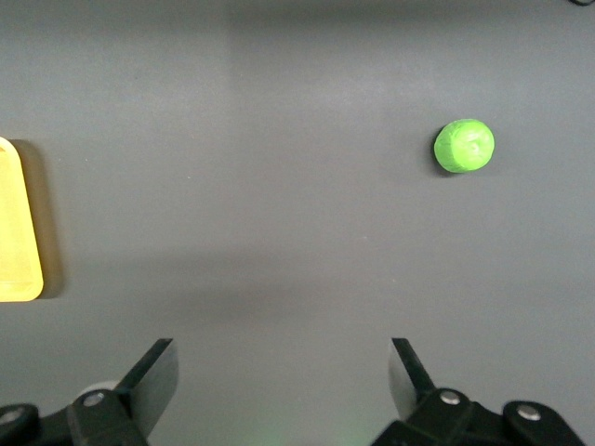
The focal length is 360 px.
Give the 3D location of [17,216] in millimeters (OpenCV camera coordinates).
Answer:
(-458, -12, 578)

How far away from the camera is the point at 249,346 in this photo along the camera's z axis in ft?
2.002

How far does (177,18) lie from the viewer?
1.670ft

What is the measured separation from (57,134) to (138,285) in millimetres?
266

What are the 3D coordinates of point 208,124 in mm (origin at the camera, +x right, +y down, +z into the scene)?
(-136, -150, 538)

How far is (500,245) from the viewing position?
56.1 centimetres

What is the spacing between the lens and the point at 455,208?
21.72 inches

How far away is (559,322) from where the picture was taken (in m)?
0.583

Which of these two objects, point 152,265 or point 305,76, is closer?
point 305,76

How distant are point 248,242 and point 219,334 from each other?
0.172 m

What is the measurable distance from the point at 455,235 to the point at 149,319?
520mm

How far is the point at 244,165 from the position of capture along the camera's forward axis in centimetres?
54.9

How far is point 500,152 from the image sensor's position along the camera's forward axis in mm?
533

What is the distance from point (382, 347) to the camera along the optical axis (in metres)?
0.603

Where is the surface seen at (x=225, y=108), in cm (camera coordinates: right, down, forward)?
(-11.0, -17.2, 53.2)

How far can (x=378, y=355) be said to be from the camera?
0.606 m

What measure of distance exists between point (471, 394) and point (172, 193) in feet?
1.982

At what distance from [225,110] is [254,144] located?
0.065 metres

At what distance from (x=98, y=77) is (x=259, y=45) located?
0.246 m

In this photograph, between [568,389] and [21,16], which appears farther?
[568,389]
